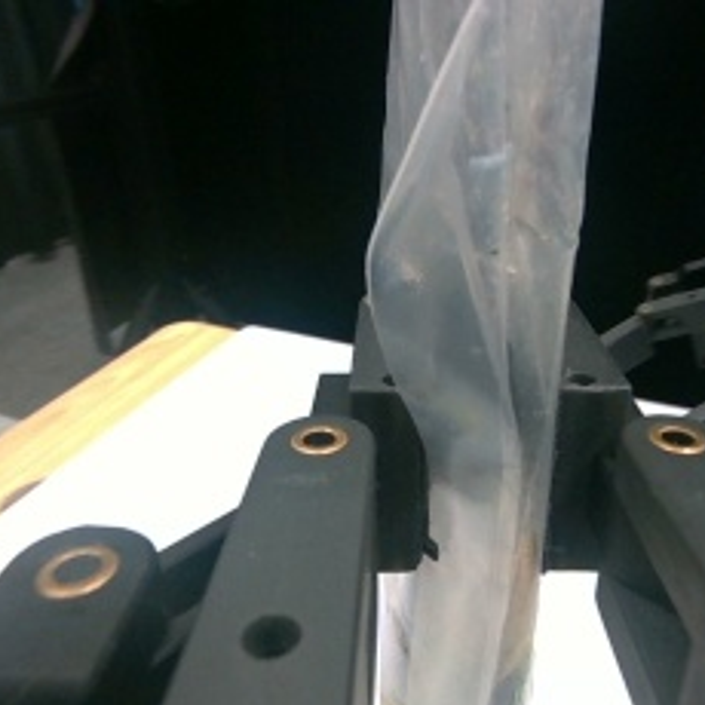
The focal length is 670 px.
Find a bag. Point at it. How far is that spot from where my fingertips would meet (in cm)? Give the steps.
Where the fingertips would meet: at (449, 339), depth ≈ 10.8 cm
Bag: at (491, 308), depth ≈ 7.9 cm
Forward = object depth - fingertip depth = 7.9 - 10.8 = -2.9 cm
Right of the fingertips ≈ 0.4 cm
Down from the fingertips ≈ -0.3 cm
Total distance = √(forward² + right² + down²) = √((-2.9)² + 0.4² + (-0.3)²) = 2.9 cm
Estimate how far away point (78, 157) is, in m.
1.30
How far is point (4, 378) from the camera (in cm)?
173.2
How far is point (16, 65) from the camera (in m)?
2.15
